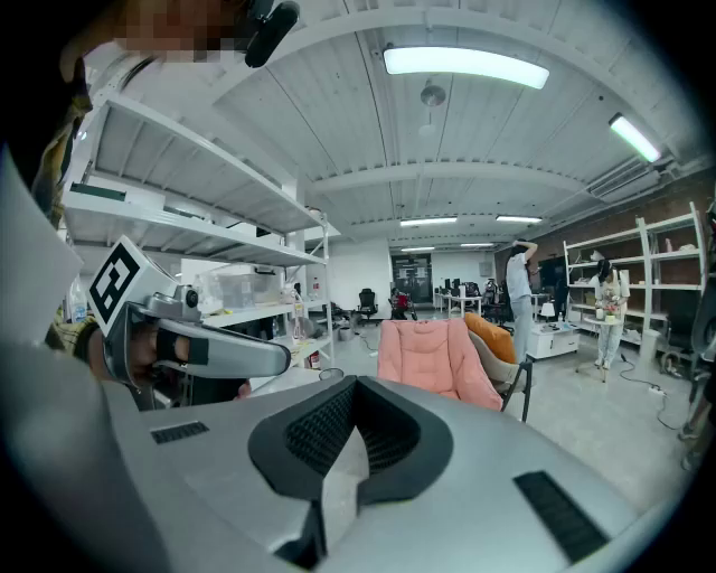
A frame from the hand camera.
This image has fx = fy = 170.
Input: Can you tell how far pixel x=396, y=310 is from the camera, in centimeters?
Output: 493.0 centimeters.
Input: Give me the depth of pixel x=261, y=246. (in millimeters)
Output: 937 millimeters.
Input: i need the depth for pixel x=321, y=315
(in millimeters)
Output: 5370 millimeters.
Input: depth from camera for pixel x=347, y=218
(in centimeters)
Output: 413.2 centimeters.
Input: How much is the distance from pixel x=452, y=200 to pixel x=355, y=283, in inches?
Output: 140.3 inches.
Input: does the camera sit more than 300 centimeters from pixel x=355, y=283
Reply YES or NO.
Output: YES.
